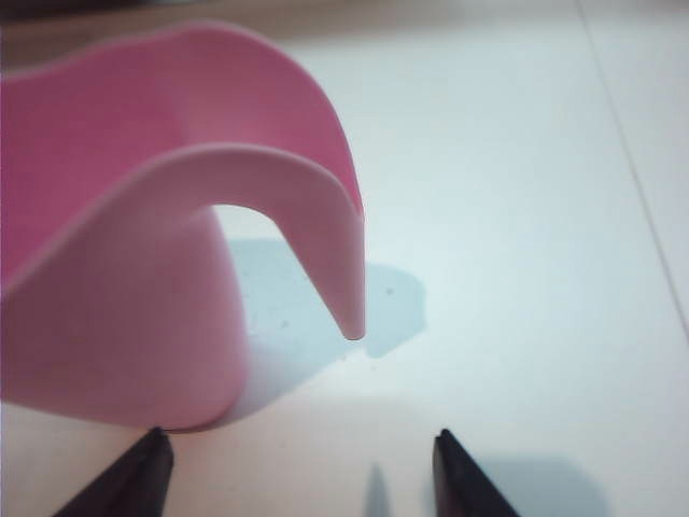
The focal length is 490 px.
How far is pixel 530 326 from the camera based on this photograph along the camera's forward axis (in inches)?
12.02

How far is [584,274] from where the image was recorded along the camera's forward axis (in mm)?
319

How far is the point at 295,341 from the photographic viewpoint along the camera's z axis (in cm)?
32.3

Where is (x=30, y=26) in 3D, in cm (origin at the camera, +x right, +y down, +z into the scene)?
(-39.3, -28.3, 59.9)

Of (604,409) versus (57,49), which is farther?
(57,49)

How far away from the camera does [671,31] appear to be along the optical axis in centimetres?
43.2

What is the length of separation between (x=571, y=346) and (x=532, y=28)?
0.32 m

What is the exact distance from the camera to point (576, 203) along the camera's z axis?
13.76 inches

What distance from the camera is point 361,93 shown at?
0.45 m

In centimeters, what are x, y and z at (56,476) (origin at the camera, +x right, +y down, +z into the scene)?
(-17.9, 13.4, 29.8)

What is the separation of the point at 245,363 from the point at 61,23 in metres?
0.53

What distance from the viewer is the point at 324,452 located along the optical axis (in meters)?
0.28

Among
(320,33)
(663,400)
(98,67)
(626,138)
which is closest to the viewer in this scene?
(98,67)

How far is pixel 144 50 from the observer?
0.638 ft

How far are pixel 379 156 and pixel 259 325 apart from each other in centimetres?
16.9

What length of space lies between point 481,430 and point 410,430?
0.130 feet

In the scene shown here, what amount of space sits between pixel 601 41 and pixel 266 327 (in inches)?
15.12

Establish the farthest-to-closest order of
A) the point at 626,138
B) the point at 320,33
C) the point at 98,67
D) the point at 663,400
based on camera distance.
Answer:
the point at 320,33, the point at 626,138, the point at 663,400, the point at 98,67

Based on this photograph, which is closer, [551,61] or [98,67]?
[98,67]

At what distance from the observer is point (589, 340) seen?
0.29 metres

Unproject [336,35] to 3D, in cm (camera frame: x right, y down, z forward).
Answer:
(-1.5, -22.6, 50.1)

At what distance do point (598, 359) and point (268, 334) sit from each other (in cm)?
20.4
